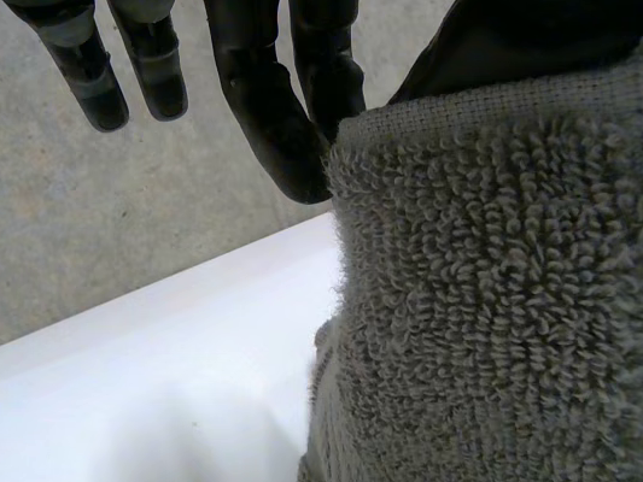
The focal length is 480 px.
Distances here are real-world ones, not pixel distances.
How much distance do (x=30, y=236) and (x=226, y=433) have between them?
42.9 cm

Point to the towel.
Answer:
(501,322)

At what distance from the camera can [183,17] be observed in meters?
0.61

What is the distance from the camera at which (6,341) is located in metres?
0.56

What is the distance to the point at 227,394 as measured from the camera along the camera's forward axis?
315mm

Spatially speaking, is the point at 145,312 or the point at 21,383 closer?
the point at 21,383

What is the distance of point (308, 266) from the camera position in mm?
518

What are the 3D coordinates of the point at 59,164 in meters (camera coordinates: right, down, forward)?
(-0.319, -0.093, 0.567)

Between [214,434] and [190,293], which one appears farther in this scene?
[190,293]

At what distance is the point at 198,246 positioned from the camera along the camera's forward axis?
658 mm

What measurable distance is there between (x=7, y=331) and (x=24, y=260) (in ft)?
0.30

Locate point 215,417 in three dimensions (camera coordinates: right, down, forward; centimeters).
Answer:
(-6.7, 11.2, 29.4)

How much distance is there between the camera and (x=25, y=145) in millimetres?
548

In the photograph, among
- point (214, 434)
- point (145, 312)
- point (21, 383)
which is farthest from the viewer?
point (145, 312)

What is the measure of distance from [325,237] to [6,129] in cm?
39.7

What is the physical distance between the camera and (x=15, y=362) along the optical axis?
489 millimetres

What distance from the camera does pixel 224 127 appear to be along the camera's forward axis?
654 mm

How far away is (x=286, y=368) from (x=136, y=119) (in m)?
0.42
